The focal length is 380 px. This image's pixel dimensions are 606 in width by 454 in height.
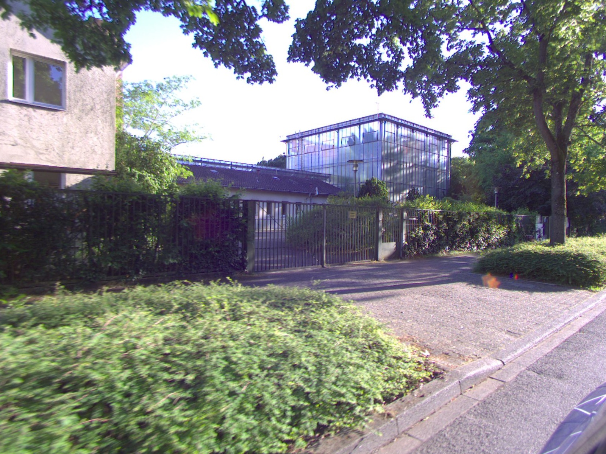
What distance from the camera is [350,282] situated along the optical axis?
8158mm

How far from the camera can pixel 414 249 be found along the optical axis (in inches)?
521

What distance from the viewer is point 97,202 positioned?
253 inches

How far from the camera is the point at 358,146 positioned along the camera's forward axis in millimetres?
42976

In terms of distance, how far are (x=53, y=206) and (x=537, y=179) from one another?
3012 centimetres

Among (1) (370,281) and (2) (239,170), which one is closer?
(1) (370,281)

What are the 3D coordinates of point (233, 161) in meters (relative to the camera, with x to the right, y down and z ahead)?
(-6.50, -5.88, 34.60)

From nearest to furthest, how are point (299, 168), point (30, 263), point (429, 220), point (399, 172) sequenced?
1. point (30, 263)
2. point (429, 220)
3. point (399, 172)
4. point (299, 168)

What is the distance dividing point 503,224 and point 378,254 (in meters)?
9.92

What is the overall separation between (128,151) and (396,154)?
3272 cm

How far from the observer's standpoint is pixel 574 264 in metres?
9.00

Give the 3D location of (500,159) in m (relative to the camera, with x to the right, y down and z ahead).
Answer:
(16.53, -5.50, 32.42)

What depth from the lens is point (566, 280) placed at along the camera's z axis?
8938mm

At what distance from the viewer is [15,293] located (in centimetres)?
543

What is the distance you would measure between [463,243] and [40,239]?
1482cm

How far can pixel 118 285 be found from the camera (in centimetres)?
662

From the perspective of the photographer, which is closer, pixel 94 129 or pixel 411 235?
pixel 94 129

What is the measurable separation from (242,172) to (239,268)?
26.4m

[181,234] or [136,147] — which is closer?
[181,234]

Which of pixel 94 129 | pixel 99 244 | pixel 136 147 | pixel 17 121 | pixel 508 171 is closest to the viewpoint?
pixel 99 244

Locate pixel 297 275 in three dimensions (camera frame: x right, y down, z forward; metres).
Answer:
(-0.13, 1.07, 8.68)

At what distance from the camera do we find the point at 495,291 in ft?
25.3

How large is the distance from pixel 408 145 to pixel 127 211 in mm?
38971
